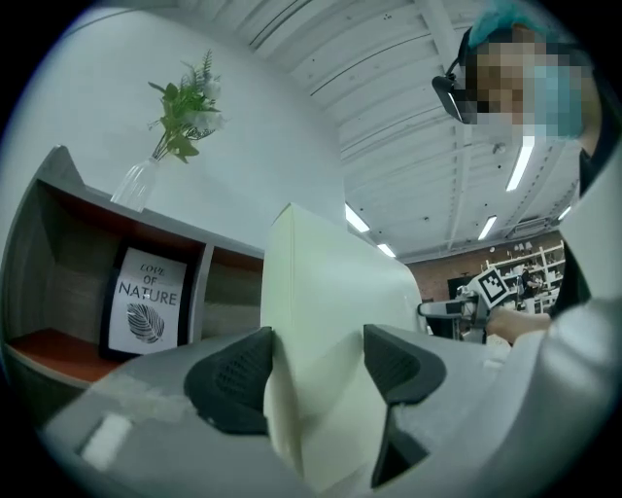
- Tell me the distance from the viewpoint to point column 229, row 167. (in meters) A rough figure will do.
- About 0.36 meters
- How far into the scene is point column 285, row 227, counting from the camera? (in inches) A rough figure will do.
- About 4 inches
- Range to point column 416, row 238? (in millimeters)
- About 3740 millimeters
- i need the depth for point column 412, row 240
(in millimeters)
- About 3877 millimeters
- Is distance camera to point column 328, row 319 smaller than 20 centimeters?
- Yes
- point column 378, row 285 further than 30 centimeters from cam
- No
